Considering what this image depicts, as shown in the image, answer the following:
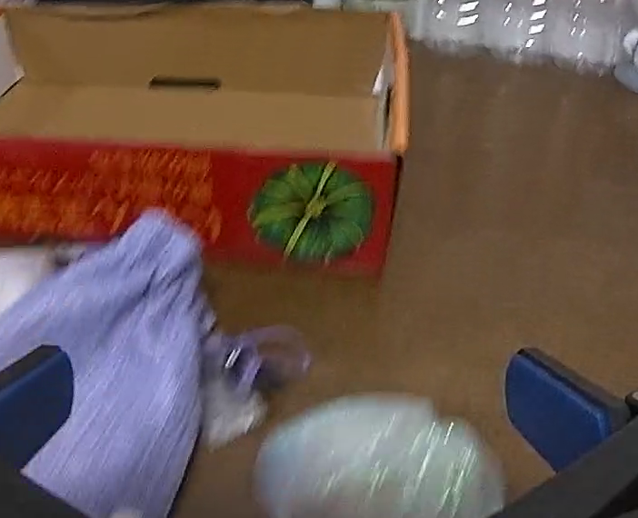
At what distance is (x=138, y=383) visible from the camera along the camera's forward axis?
0.806 feet

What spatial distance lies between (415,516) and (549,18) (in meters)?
0.521

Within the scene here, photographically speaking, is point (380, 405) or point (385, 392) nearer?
point (380, 405)

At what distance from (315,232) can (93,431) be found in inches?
5.74

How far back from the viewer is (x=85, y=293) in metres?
0.253

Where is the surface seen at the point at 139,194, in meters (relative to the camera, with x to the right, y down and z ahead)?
(-0.087, -0.031, 0.320)

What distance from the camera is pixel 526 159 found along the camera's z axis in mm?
448

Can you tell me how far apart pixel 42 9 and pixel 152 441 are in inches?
15.92

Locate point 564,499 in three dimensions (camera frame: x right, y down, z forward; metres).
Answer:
(0.027, 0.027, 0.068)

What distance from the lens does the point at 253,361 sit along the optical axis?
272 mm

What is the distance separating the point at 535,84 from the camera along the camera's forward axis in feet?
1.824

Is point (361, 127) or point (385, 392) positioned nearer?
point (385, 392)

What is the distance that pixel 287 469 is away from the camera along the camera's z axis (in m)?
0.193

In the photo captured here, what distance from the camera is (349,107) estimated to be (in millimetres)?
496

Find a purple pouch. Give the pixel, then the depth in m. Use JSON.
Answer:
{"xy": [107, 356], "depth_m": 0.250}

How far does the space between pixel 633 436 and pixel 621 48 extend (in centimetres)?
59.6

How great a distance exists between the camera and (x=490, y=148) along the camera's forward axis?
1.497ft

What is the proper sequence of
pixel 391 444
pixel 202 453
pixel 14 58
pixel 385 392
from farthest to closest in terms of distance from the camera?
1. pixel 14 58
2. pixel 385 392
3. pixel 202 453
4. pixel 391 444
